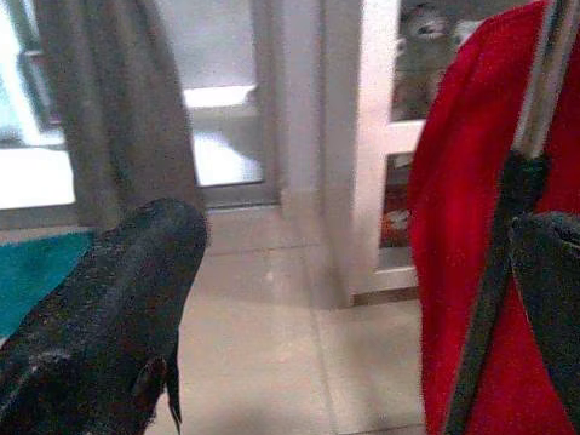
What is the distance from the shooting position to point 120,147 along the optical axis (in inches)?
41.27

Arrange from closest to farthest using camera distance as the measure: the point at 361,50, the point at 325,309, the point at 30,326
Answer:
the point at 30,326 → the point at 361,50 → the point at 325,309

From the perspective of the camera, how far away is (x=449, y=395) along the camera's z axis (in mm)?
487

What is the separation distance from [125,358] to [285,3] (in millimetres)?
1117

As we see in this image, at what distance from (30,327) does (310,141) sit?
1.234 metres

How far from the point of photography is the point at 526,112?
0.911 ft

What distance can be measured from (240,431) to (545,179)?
781 millimetres

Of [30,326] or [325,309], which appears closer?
[30,326]

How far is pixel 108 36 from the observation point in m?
0.918

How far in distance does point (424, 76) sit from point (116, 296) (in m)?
0.924

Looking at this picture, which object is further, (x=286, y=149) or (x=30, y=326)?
(x=286, y=149)

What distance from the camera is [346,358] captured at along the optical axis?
3.311 ft

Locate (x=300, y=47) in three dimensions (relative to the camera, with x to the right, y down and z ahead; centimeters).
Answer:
(2.6, -39.4, 112.9)

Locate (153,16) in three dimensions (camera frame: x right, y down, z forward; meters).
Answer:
(-0.253, -0.373, 0.907)

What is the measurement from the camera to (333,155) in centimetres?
107.6

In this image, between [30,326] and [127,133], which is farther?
[127,133]

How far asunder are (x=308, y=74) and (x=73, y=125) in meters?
0.529

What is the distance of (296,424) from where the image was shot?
919mm

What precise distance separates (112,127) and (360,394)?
0.724m

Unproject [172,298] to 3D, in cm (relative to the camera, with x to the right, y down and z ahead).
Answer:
(-1.9, 1.3, 8.3)

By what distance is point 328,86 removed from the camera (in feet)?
3.481

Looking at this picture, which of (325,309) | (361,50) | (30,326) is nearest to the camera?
(30,326)

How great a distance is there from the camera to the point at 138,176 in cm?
108.3
